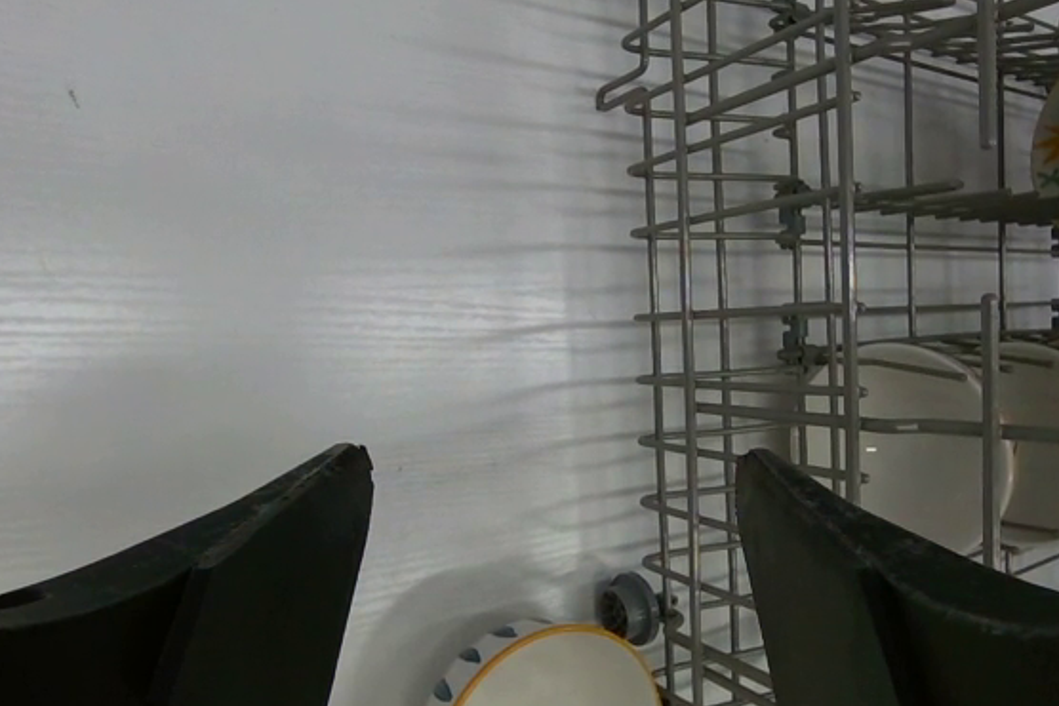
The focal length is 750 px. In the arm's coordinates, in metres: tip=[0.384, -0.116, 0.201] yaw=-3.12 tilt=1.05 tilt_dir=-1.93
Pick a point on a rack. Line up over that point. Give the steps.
Rack: at (707, 88)
Going straight down, the gripper lands at: (326, 435)
Gap right in the image ≈ 0.199 m
Gap up in the image ≈ 0.187 m
Image right, in the arm's axes = (cos(yaw), sin(yaw)) = (cos(-3.12), sin(-3.12)) = (-1.000, -0.022)
Image up, in the arm's axes = (-sin(yaw), cos(yaw)) = (0.022, -1.000)
Move = gap right × image right + gap up × image up = 0.199 × (-1.000, -0.022) + 0.187 × (0.022, -1.000) = (-0.195, -0.191) m
New position = tip + move = (0.384, -0.116) + (-0.195, -0.191) = (0.189, -0.307) m
Length of the move = √((-0.195)² + (-0.191)²) = 0.273 m
Lined up before moving (within 0.02 m)? 0.273 ≥ 0.02, so no
